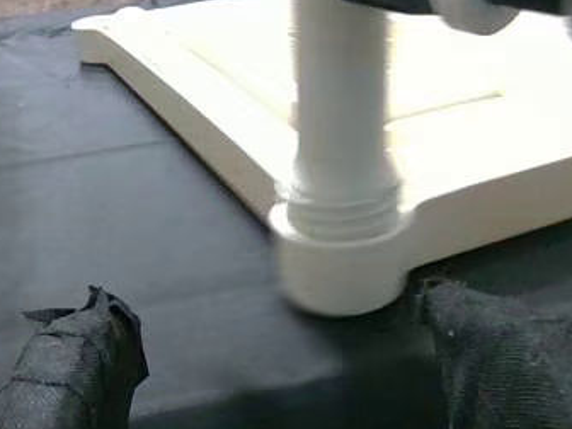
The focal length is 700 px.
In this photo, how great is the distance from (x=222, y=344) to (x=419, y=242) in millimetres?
86

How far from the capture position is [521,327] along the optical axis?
8.5 cm

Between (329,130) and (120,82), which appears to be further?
(120,82)

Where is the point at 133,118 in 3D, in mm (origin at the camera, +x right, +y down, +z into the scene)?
(-112, -70, 503)

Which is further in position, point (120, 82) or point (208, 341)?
point (120, 82)

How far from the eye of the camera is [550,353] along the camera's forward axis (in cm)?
7.9

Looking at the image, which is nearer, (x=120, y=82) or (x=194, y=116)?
(x=194, y=116)

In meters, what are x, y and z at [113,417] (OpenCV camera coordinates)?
(-0.022, 0.025, 0.084)

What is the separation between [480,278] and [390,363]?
0.06m

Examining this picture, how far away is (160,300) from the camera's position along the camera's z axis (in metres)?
0.28

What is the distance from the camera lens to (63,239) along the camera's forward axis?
1.120 ft

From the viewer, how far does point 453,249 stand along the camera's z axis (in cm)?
28.0

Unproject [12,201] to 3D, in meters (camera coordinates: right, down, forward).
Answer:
(-0.157, -0.007, 0.387)

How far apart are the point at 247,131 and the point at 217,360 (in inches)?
6.75

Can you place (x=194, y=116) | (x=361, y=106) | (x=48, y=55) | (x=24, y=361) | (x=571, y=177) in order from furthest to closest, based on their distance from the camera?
1. (x=48, y=55)
2. (x=194, y=116)
3. (x=571, y=177)
4. (x=361, y=106)
5. (x=24, y=361)

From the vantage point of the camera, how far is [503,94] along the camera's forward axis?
1.494ft

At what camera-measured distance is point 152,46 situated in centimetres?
57.7

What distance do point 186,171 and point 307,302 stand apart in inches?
6.71

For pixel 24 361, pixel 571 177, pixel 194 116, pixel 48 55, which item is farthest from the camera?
pixel 48 55

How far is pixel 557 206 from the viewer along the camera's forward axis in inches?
11.86

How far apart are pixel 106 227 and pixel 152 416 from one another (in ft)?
0.49

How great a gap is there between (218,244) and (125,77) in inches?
11.96

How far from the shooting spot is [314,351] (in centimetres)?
24.8
